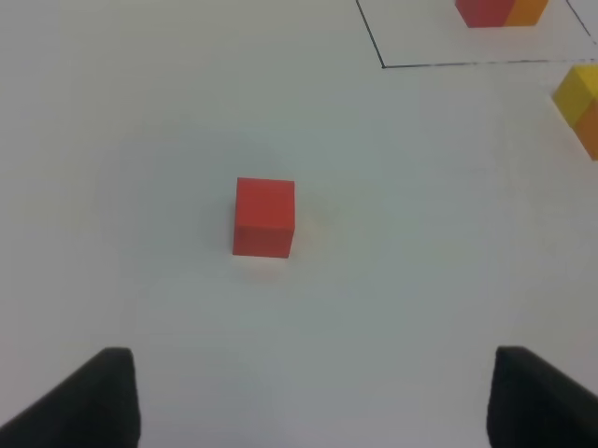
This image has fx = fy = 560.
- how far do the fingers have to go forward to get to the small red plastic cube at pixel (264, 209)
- 9.8 inches
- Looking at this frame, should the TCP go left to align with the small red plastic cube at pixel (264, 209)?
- Yes
